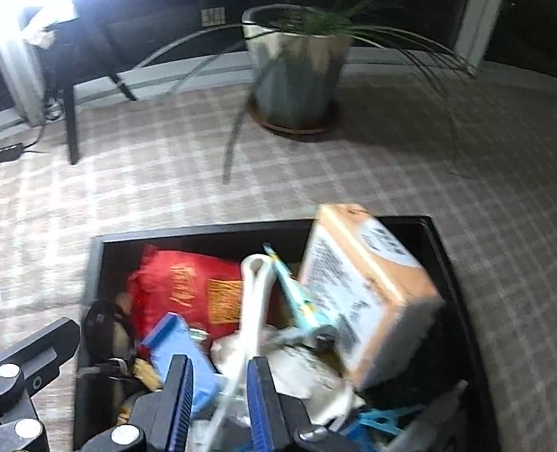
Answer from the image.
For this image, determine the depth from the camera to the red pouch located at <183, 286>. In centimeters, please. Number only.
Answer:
26.7
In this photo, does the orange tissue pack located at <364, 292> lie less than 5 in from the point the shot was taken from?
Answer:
no
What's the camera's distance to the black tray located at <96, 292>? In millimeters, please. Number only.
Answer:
257
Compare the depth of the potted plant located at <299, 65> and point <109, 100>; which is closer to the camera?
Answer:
potted plant located at <299, 65>
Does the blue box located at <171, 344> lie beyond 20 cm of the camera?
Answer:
yes
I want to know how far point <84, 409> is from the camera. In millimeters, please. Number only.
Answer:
199
